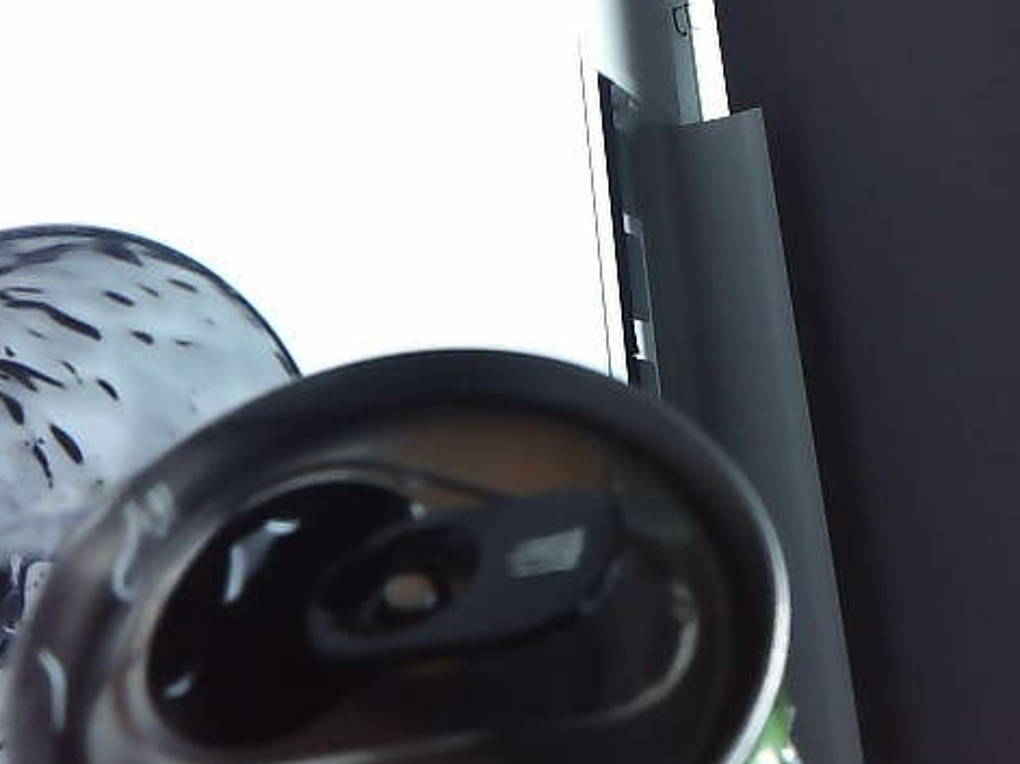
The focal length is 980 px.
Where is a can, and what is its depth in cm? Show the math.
Position in the image: (425, 570)
Edge pixels: (53, 571), (785, 571)
Apparent size = 785 - 53 = 732 px
Real size ≈ 5.4 cm
Depth = focal length * real size / apparent size = 980 * 5.4 / 732 = 7.2 cm
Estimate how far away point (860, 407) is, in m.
0.507
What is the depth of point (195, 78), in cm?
27.1
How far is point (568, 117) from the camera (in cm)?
46.2
